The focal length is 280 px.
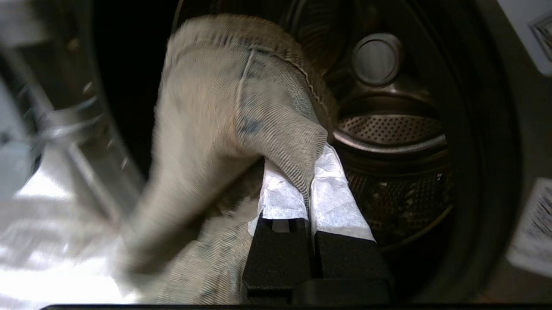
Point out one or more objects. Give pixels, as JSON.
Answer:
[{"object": "perforated steel drum", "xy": [388, 128]}]

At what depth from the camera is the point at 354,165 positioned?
0.653 m

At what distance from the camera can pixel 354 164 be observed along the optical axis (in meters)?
0.653
